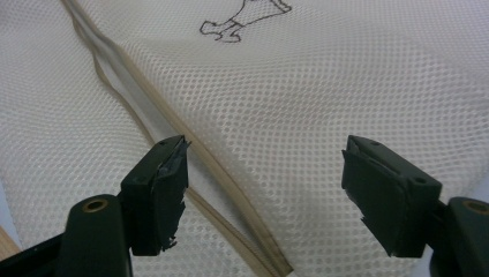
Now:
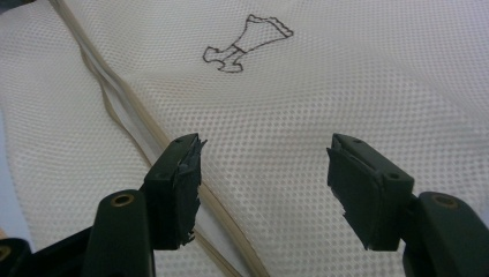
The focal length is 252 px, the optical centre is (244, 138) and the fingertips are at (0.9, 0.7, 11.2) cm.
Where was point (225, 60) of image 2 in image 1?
[222, 32]
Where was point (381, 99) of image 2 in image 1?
[382, 64]
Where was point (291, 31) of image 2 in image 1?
[289, 7]
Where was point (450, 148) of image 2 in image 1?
[453, 109]
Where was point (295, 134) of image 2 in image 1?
[295, 94]
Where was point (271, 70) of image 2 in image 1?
[270, 41]
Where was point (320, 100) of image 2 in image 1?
[320, 65]
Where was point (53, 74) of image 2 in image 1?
[42, 43]
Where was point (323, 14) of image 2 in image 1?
out of view
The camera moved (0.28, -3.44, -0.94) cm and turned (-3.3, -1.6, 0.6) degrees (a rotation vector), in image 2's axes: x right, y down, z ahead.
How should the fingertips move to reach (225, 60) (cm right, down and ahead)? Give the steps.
Match in image 1: (222, 32)
Lens distortion: small
Without the rotation = (222, 32) rotated by (3.3, 1.6, -0.6) degrees = (227, 15)
Disparity in y = 15 − 60 = -45 px
Pixels from centre = 15 − 138 = -123 px
Depth = (focal length × move down − pixels from centre × move ahead) / disparity = (252 × (-3.44) − (-123) × (-0.94)) / (-45) = (-866.88 − 115.62) / (-45) = -982.5 / (-45) = 21.8 cm
Right of the camera = (x − centre x) × depth / focal length = (225 − 244) × 21.8 / 252 = -1.6 cm
Down from the camera = (y − centre y) × depth / focal length = (60 − 138) × 21.8 / 252 = -6.7 cm
From the fingertips = (right, down, depth) − fingertips = (-1.6, -6.7, 21.8) − (0.9, 0.7, 11.2) = (-2.5, -7.4, 10.6) cm
Would the fingertips close on that exact spot? no
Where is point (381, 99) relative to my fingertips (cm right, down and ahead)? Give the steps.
Match in image 1: (382, 64)
Lens distortion: small
Without the rotation = (382, 64) rotated by (3.3, 1.6, -0.6) degrees = (393, 45)
Disparity in y = 45 − 99 = -54 px
Pixels from centre = 45 − 138 = -93 px
Depth = (focal length × move down − pixels from centre × move ahead) / disparity = (252 × (-3.44) − (-93) × (-0.94)) / (-54) = (-866.88 − 87.42) / (-54) = -954.3 / (-54) = 17.7 cm
Right of the camera = (x − centre x) × depth / focal length = (381 − 244) × 17.7 / 252 = 9.6 cm
Down from the camera = (y − centre y) × depth / focal length = (99 − 138) × 17.7 / 252 = -2.7 cm
From the fingertips = (right, down, depth) − fingertips = (9.6, -2.7, 17.7) − (0.9, 0.7, 11.2) = (8.7, -3.4, 6.5) cm
Would the fingertips close on that exact spot? no
